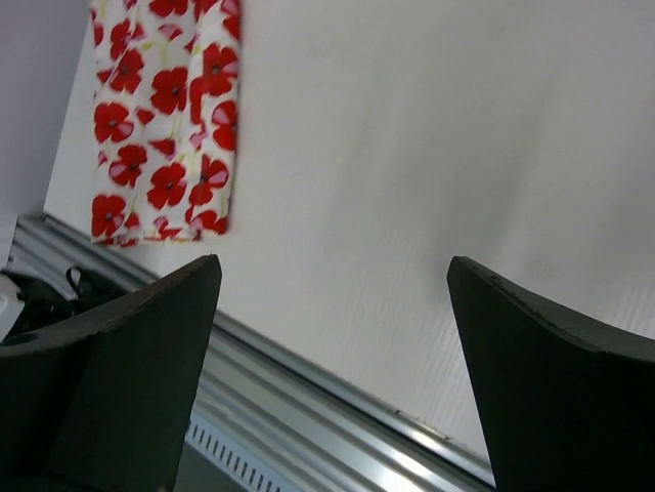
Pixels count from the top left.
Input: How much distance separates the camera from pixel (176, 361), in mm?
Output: 111 mm
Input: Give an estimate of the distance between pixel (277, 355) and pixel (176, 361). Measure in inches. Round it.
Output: 11 in
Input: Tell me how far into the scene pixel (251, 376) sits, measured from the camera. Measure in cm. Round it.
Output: 40 cm
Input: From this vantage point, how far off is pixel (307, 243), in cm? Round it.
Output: 38 cm
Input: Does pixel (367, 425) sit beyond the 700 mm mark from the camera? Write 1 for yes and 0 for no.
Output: 0
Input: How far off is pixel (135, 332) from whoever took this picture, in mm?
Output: 88 mm
